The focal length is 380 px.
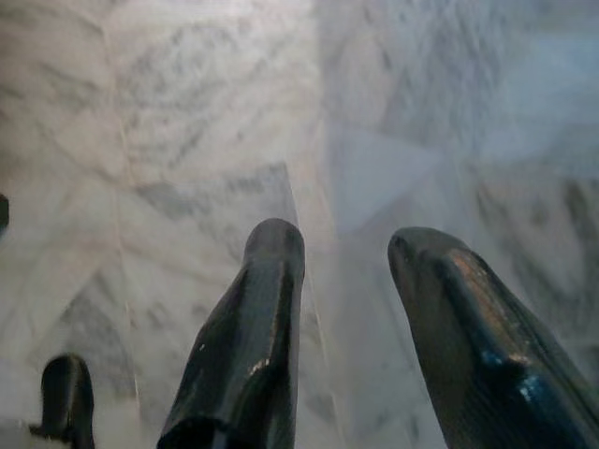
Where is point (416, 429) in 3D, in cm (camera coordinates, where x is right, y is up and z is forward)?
(19.3, -34.5, 62.4)

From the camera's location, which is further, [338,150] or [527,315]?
[338,150]

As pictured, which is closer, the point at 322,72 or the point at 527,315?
the point at 527,315

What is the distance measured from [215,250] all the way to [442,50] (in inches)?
22.99

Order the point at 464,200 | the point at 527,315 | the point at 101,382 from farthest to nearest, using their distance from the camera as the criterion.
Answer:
the point at 464,200, the point at 101,382, the point at 527,315

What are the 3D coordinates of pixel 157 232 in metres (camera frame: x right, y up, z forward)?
(-0.246, -0.021, 0.657)

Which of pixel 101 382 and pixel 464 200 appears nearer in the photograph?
pixel 101 382

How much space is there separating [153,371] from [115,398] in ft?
0.231

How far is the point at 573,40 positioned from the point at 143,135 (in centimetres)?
92.4

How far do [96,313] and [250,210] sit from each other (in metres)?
0.309

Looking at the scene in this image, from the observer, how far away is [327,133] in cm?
69.9

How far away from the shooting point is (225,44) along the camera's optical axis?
725 millimetres

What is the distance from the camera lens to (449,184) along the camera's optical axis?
0.702 metres

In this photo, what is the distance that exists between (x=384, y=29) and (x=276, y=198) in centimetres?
40.2

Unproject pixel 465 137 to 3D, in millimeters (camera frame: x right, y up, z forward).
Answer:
(317, 157, 724)

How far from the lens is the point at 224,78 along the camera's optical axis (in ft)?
2.336

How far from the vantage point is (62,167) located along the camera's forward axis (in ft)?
2.211

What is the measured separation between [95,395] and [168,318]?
0.531 ft

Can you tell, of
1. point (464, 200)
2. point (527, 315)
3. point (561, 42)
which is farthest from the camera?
point (561, 42)

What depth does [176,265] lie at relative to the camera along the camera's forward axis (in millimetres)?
650

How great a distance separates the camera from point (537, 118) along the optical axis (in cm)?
78.0

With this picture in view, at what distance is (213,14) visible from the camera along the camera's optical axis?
736 millimetres

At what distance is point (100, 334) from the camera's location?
2.061 feet
